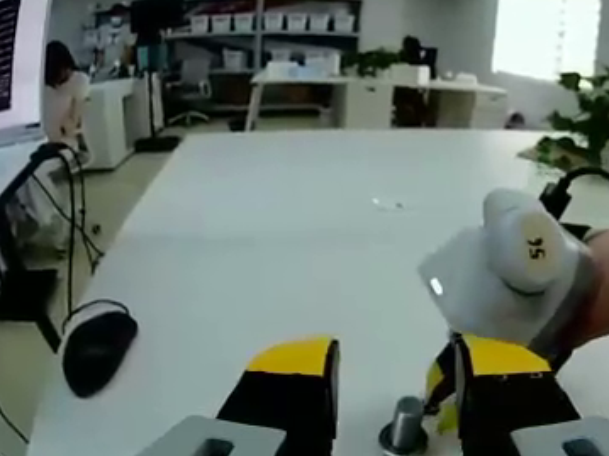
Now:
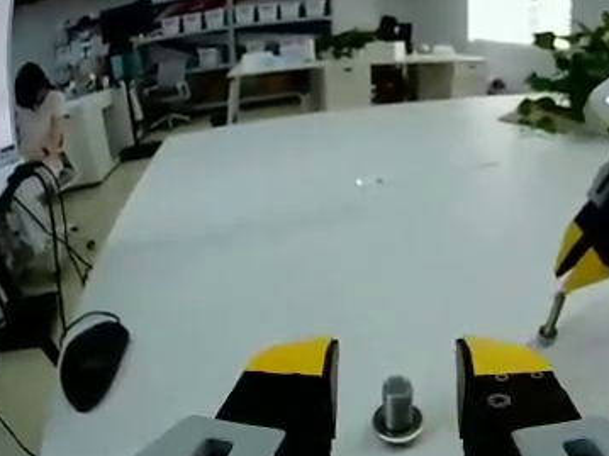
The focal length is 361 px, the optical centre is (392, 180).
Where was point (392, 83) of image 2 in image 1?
[412, 107]
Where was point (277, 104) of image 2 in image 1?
[297, 115]
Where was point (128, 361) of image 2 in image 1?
[133, 353]
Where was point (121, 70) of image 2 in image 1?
[146, 61]
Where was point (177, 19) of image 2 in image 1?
[206, 18]
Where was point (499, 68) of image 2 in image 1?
[520, 102]
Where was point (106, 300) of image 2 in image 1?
[116, 290]
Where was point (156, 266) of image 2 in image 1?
[170, 263]
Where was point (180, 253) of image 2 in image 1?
[195, 252]
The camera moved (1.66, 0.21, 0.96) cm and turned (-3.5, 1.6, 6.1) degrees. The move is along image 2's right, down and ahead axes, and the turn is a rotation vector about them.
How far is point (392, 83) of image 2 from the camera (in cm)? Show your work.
In image 1: (412, 107)
Lens distortion: small
With the camera's turn undone = (412, 107) rotated by (3.5, -1.6, -6.1) degrees = (393, 83)
Parallax in x = 393 − 392 = 1 px, too small to triangulate
Estimated depth ≈ 408.9 cm
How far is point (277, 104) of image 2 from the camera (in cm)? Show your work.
In image 1: (297, 115)
Lens distortion: too large to triangulate
Estimated depth ≈ 451.5 cm
